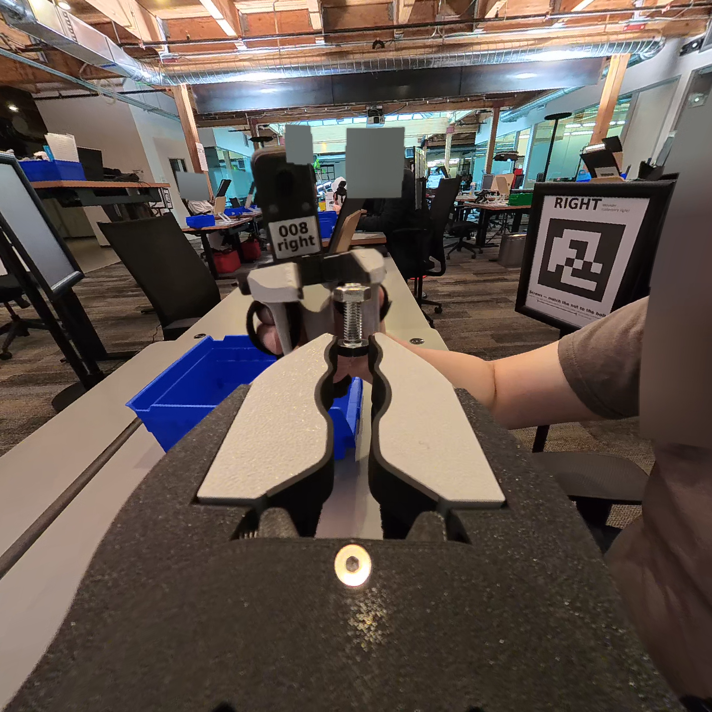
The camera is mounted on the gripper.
Operator: From where this photo was taken, how far away is the surface at (493, 92)? Roughly is fine.
Robot: about 4.9 meters
Operator: How far away does the surface at (567, 59) sit from the point where this was shot? Roughly is fine.
Robot: about 4.7 meters
Operator: Would the surface at (553, 13) be farther from the viewpoint than the surface at (461, 465)?
Robot: yep
Operator: What's the distance to the surface at (392, 291) from the camera position? Roughly is fine.
Robot: about 1.2 meters
Operator: What's the camera depth reading for the surface at (628, 240)? Roughly is fine.
Robot: about 0.5 meters
Operator: What depth does the camera see the surface at (298, 54) at? Roughly is fine.
Robot: about 4.4 meters
Operator: Give the 3D distance separating the surface at (628, 240) and the surface at (461, 465). Roughly is fine.
Robot: about 0.7 meters
